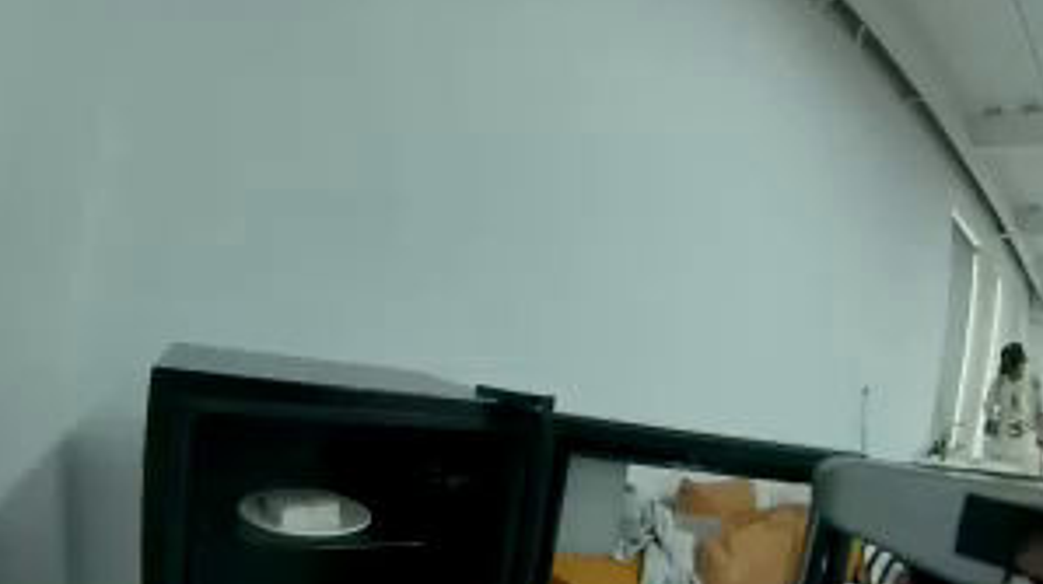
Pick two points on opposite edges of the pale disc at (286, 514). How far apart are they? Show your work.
Physical size ≈ 14.2 cm
Edges: (239, 514), (369, 514)
Apparent size = 369 − 239 = 130 px
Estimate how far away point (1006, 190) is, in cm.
276.9
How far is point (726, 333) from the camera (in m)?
1.448
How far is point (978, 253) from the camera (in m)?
3.044
